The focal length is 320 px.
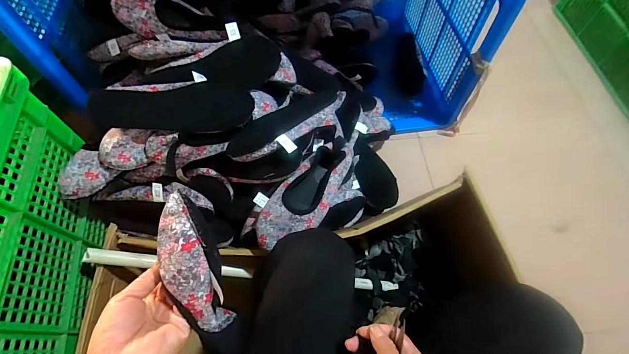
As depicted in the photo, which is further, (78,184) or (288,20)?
(288,20)

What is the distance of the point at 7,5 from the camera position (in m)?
0.585

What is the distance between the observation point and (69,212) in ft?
1.944

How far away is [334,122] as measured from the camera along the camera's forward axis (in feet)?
2.643

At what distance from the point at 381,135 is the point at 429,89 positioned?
33.5 centimetres

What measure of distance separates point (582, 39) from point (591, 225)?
0.885 m

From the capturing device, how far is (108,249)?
1.949ft

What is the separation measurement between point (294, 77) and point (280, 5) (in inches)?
17.45

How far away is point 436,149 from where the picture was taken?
41.52 inches

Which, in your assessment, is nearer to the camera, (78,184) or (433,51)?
(78,184)

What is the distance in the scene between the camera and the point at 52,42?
694 mm

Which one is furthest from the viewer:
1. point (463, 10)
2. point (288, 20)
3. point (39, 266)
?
point (288, 20)

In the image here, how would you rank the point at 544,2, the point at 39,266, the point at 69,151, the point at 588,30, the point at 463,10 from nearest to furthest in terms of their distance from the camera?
the point at 39,266 < the point at 69,151 < the point at 463,10 < the point at 588,30 < the point at 544,2

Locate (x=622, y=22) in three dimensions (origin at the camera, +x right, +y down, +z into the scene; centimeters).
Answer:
(114.9, -57.8, 120.9)

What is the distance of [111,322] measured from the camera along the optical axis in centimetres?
29.8

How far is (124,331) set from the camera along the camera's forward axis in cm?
29.9

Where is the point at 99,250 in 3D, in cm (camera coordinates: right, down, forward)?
(-38.3, 13.2, 57.9)

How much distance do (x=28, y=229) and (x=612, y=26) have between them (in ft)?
6.072

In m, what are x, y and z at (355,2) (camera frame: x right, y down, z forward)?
(0.138, -0.583, 1.081)

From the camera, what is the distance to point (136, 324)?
12.34 inches

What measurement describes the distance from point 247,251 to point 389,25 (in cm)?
107.8

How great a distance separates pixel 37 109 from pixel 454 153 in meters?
1.057

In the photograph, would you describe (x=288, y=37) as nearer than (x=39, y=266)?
No
